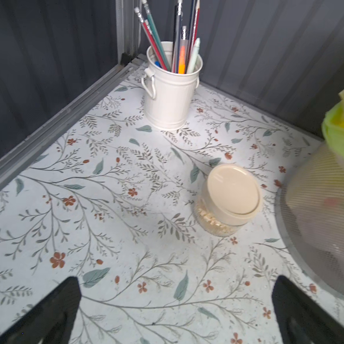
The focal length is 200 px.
Operator: Forward distance along the tool axis, fingertips to the cream-lidded jar at (228,200)? No need to be exact. Spell it out.
Robot: one hundred forty-eight millimetres
Operator: In this wrist-cam shot, is the cream-lidded jar at (228,200) on the left or the right side of the fingers?
Robot: right
